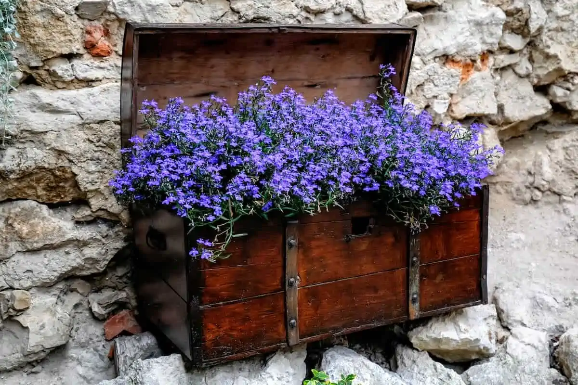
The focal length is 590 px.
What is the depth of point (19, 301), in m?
2.090
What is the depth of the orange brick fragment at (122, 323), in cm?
233.0
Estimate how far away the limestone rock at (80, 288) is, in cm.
227.7
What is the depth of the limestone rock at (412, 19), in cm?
277.5
